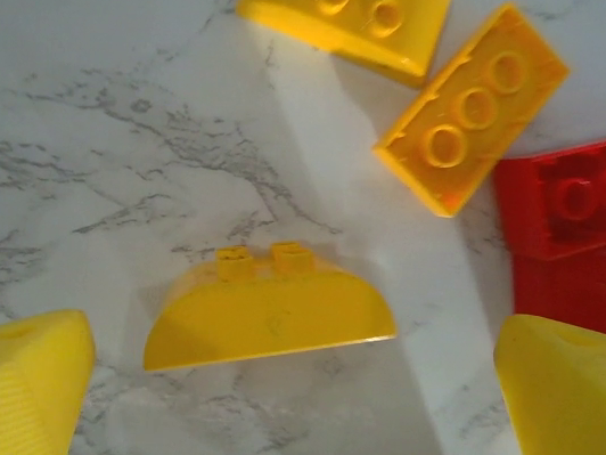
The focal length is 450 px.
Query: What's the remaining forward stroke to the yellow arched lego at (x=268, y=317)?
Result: 0.012m
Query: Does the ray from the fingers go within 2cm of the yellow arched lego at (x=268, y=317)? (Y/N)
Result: Y
